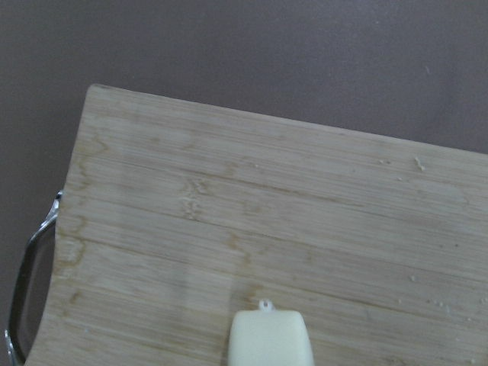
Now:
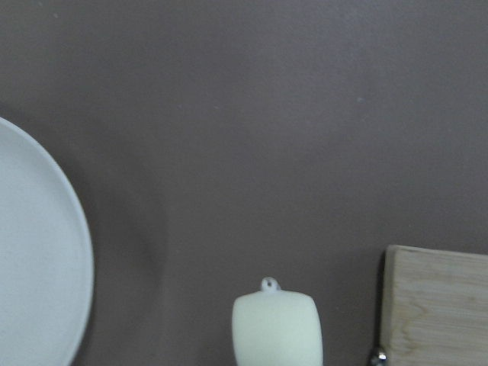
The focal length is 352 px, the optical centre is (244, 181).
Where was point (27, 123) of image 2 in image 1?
out of view
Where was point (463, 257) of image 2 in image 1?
[155, 98]
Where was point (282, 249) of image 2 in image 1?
[4, 92]
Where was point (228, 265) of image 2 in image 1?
out of view
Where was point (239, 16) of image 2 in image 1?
out of view
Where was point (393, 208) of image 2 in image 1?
[116, 57]
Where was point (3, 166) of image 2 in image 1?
out of view
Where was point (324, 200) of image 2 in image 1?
[52, 46]
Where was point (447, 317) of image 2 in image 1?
[127, 156]
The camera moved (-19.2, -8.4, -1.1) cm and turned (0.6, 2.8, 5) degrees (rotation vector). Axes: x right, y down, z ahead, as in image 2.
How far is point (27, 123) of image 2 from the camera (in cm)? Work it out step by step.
Match in image 1: out of view, so can't triangulate
Depth by eye ~ 24.2 cm
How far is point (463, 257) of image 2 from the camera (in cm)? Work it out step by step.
Match in image 1: (155, 98)
Lens distortion: small
With the camera's turn undone = (155, 98) rotated by (-0.6, -2.8, -5) degrees = (130, 110)
Parallax in x = 130 - 463 = -333 px
Pixels from centre = 130 - 244 = -114 px
Depth = (focal length * move right - pixels from centre * move ahead) / parallax = (352 * (-19.2) - (-114) * (-1.1)) / (-333) = (-6758.4 - 125.4) / (-333) = -6883.8 / (-333) = 20.7 cm
